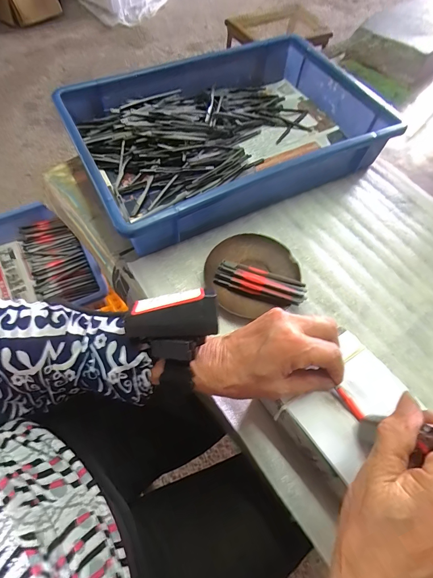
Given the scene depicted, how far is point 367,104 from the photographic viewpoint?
487 millimetres

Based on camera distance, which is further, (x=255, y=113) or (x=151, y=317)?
(x=255, y=113)

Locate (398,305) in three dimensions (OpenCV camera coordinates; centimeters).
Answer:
(22.4, 2.0, 39.3)

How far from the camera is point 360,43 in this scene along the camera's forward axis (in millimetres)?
636

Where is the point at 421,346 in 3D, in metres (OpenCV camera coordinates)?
(0.235, 0.065, 0.366)

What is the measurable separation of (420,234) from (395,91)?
1.250ft

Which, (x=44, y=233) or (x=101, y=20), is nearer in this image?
(x=44, y=233)

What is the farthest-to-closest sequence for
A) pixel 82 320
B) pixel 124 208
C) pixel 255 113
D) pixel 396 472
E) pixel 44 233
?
pixel 44 233
pixel 255 113
pixel 124 208
pixel 82 320
pixel 396 472

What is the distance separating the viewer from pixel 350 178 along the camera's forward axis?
0.49m

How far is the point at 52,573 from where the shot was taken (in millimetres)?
205

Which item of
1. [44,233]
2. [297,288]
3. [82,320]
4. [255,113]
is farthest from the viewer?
[44,233]

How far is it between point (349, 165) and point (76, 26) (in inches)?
81.47

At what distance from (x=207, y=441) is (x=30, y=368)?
25.8 centimetres

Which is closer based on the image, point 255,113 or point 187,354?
point 187,354

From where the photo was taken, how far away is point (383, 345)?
1.197 feet

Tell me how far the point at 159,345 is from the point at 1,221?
2.145 ft

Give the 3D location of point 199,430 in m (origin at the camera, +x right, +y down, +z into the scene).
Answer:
(-0.022, 0.186, 0.420)

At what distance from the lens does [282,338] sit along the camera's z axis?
0.23 meters

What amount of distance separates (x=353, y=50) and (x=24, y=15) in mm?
1948

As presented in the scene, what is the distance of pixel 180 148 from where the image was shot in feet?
1.54

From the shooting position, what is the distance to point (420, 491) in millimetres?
171

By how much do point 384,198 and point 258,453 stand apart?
15.71 inches

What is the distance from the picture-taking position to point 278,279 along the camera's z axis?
380mm
